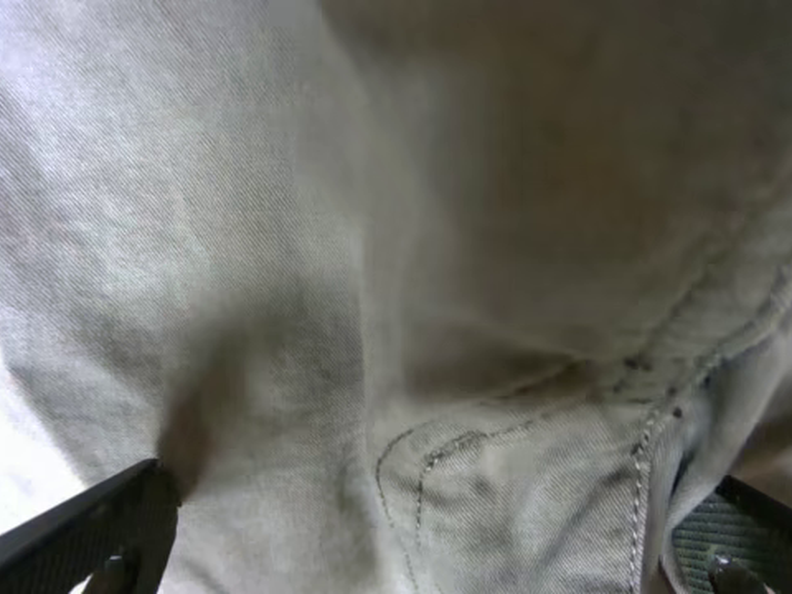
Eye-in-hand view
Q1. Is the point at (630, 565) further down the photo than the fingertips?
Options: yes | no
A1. yes

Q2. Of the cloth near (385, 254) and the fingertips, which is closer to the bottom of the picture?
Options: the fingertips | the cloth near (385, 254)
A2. the fingertips

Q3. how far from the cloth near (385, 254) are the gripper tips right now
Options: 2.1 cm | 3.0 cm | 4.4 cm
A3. 4.4 cm

